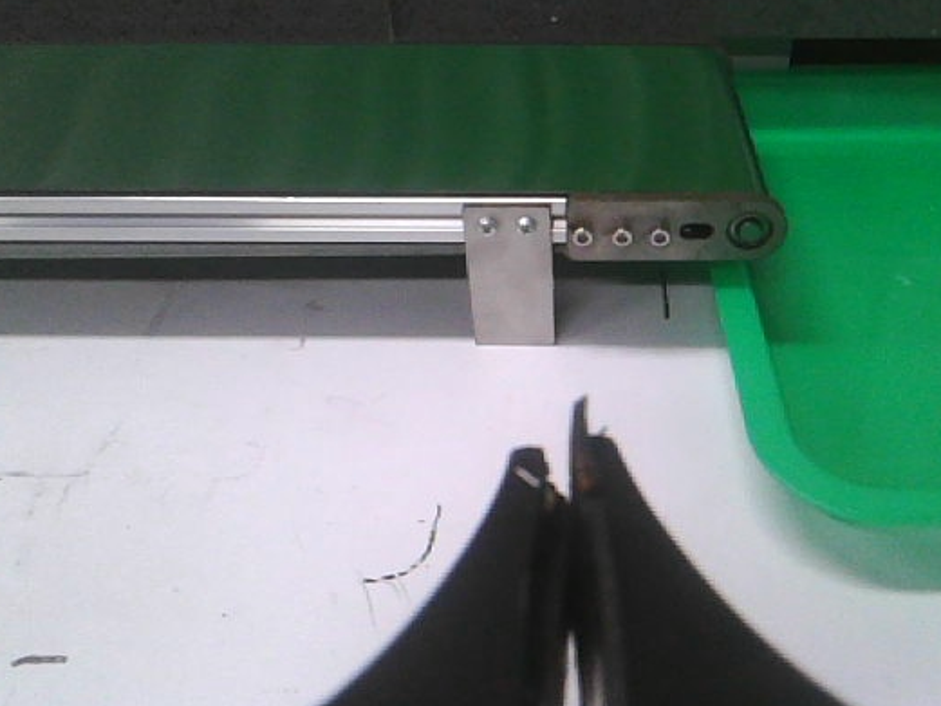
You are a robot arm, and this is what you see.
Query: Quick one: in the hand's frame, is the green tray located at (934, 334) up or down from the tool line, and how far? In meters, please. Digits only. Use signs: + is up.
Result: -0.083
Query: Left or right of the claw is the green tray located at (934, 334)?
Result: right
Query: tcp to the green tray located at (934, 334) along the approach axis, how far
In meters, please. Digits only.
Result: 0.236
